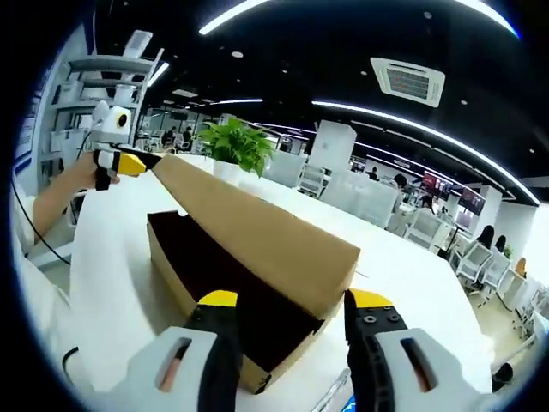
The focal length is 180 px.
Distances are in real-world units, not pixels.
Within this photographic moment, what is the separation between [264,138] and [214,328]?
80.1 centimetres

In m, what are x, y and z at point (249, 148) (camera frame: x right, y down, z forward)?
(-0.170, -0.262, 0.734)

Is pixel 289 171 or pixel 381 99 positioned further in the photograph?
pixel 381 99

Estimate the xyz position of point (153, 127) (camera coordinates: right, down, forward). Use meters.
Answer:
(-4.409, -2.667, 4.222)

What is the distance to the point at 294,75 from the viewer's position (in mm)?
2788

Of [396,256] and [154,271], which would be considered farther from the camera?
[396,256]

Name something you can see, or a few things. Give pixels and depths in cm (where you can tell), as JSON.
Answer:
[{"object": "raised lid", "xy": [257, 227]}, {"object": "box", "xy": [257, 373]}, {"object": "potted plant", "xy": [236, 142], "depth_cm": 70.3}]

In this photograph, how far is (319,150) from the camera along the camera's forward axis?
5.292 meters

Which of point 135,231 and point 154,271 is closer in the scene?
point 154,271

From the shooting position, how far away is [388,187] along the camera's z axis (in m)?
0.989

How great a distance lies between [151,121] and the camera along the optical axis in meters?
4.115

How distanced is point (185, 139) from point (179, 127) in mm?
521

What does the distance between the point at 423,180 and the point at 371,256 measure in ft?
9.825

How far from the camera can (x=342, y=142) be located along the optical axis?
5.129m

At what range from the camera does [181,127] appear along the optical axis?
4.693 m

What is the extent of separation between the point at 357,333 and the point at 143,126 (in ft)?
21.894

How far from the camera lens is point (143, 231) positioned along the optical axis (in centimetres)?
31.1

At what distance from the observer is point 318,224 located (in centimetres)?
70.1
